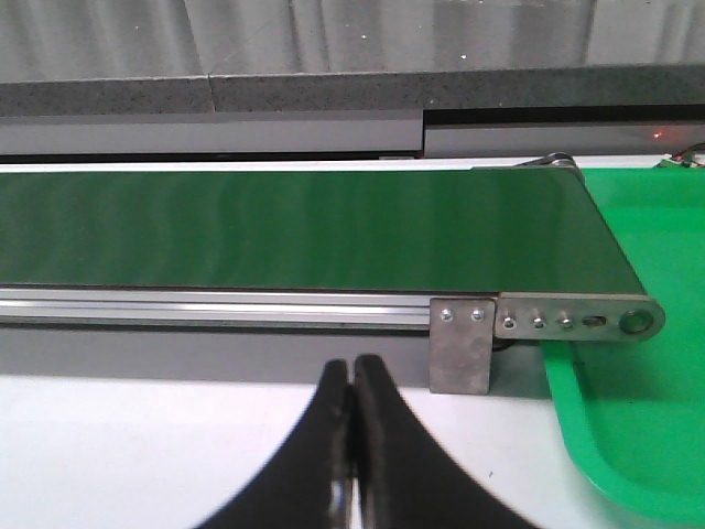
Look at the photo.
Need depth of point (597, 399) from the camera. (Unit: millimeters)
302 mm

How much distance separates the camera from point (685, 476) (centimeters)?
26.1 cm

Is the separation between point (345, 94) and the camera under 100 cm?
yes

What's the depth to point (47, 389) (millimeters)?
343 mm

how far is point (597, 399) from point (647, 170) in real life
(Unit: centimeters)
26.0 cm

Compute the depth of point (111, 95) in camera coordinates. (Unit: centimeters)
58.5 cm

